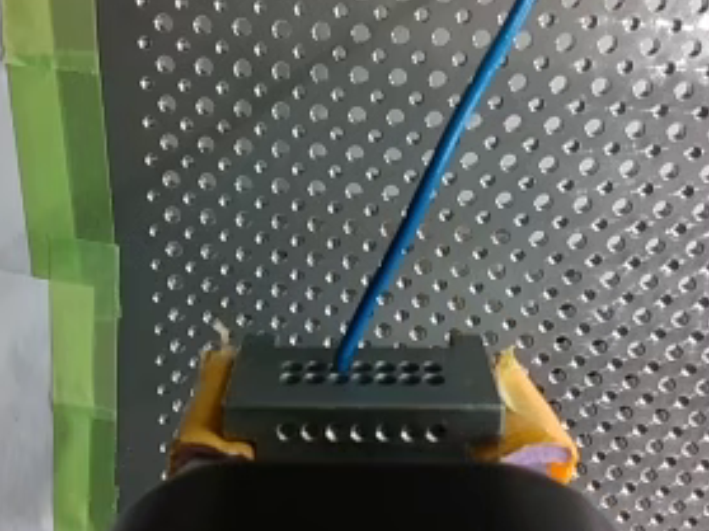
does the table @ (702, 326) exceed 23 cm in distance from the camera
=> Yes
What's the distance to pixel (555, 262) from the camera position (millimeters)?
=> 414 mm
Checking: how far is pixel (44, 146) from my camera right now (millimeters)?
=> 414 mm
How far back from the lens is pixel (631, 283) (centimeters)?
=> 41.3 cm
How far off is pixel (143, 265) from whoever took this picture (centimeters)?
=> 43.3 cm
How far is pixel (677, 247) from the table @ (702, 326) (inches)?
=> 1.9 in
